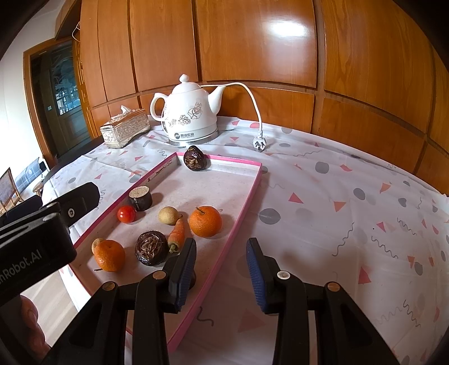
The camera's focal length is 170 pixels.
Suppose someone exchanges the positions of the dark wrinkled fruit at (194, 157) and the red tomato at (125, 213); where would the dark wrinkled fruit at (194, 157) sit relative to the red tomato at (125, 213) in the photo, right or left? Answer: Left
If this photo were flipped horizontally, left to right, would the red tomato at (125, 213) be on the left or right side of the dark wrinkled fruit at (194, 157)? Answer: Right
